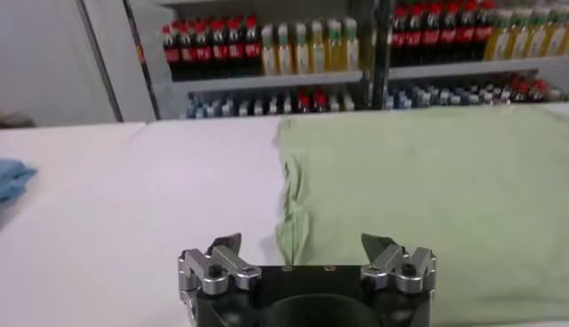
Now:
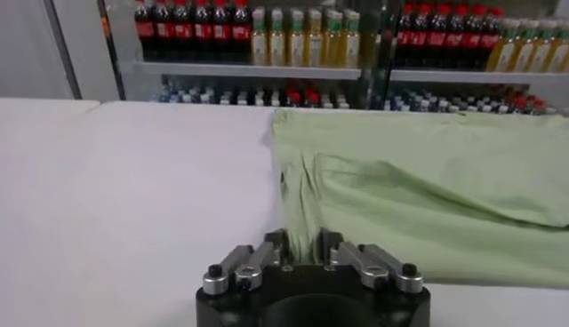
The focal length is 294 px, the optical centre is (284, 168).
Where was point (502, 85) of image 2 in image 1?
[505, 73]
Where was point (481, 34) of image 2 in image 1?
[474, 27]
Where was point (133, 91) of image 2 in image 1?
[165, 107]
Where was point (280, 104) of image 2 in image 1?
[291, 109]
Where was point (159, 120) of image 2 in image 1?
[189, 133]
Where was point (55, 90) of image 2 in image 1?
[100, 112]
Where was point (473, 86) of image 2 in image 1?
[474, 76]
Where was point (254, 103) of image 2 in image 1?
[269, 110]
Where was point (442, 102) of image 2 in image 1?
[443, 94]
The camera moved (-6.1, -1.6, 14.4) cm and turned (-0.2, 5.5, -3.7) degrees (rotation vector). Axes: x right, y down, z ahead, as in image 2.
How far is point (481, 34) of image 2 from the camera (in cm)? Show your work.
In image 1: (474, 27)
Lens distortion: small
Corrected for the turn = (474, 27) rotated by (0.2, -5.5, 3.7) degrees = (445, 45)
Disparity in x = 445 - 481 = -36 px
Pixels from centre = 445 - 284 = 161 px
Depth = (focal length * move right - pixels from centre * move ahead) / disparity = (294 * (-6.1) - 161 * 14.4) / (-36) = (-1793.4 - 2318.4) / (-36) = -4111.8 / (-36) = 114.2 cm
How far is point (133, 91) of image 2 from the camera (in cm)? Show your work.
In image 1: (165, 107)
Lens distortion: small
Corrected for the turn = (165, 107) rotated by (0.2, -5.5, 3.7) degrees = (135, 94)
Disparity in y = 94 - 91 = 3 px, too small to triangulate
Depth: about 135.1 cm
